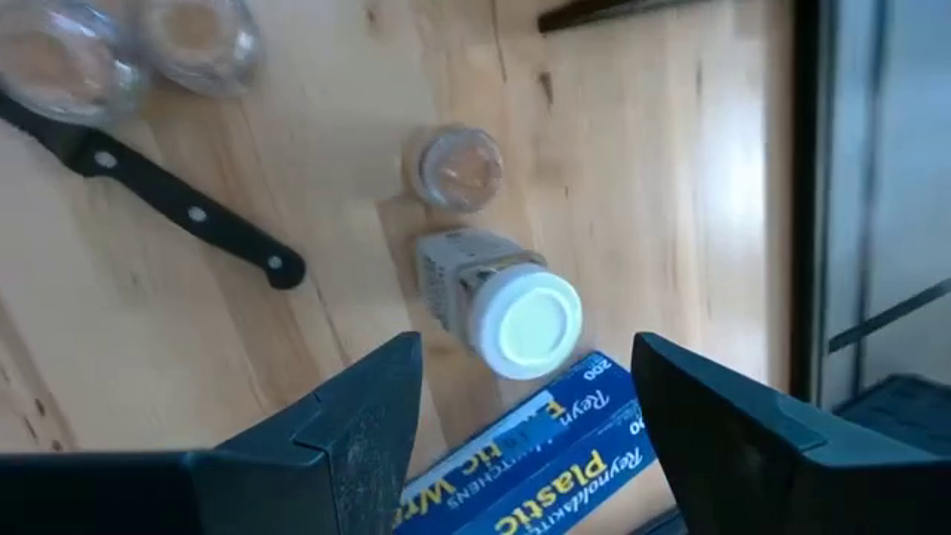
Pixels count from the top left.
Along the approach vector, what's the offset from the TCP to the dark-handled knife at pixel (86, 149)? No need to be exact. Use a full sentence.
The approach-axis offset between the TCP and the dark-handled knife at pixel (86, 149) is 11 centimeters.
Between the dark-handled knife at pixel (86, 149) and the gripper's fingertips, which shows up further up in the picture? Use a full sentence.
In the picture, the dark-handled knife at pixel (86, 149) appears further up.
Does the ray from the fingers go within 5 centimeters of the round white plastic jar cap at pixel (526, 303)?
yes
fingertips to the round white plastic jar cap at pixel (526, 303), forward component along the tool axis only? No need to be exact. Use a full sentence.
The remaining forward travel before the fingers are even with the round white plastic jar cap at pixel (526, 303) is 7 centimeters.
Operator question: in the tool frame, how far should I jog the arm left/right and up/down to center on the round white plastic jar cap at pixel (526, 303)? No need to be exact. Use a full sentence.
The gripper should go 1 centimeter to the right and 2 centimeters down.
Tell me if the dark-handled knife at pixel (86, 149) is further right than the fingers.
no
